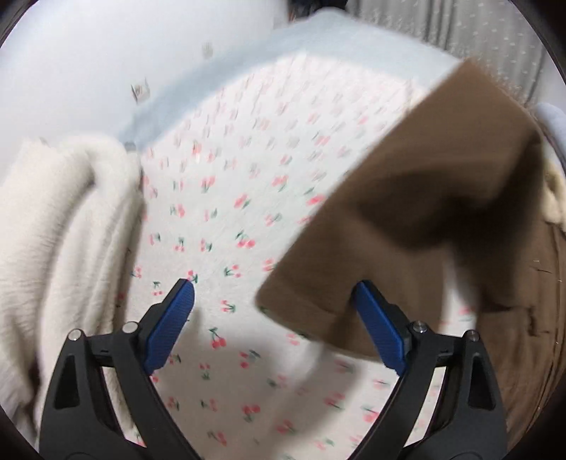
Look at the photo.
[request] Am I right that point x=417, y=88 is closer to the camera than point x=394, y=313, or not? Return a boolean.
[reply] False
[request] Let me know the depth of point x=245, y=380. (Unit: mm)
[reply] The scene depth at point x=245, y=380 is 122 millimeters.
[request] How far is point x=231, y=274 from me, looking through this camera (mm)?
[reply] Seen from the camera, point x=231, y=274 lies at a depth of 159 millimeters.
[request] Tell me the distance from the camera to point x=321, y=165. (Unit: mm)
[reply] From where the picture was taken, point x=321, y=165 is about 203 millimeters away.
[request] Looking at this photo, what's the depth of point x=309, y=374 (mm)?
[reply] The range from the camera to point x=309, y=374 is 122 millimeters.
[request] Kindly provide the distance between point x=394, y=313 and point x=231, y=274. (Unit: mm)
[reply] The distance from point x=394, y=313 to point x=231, y=274 is 117 millimeters.
[request] Give the depth of point x=199, y=257 relative to the camera. (Unit: mm)
[reply] Relative to the camera, point x=199, y=257 sits at a depth of 167 millimeters.
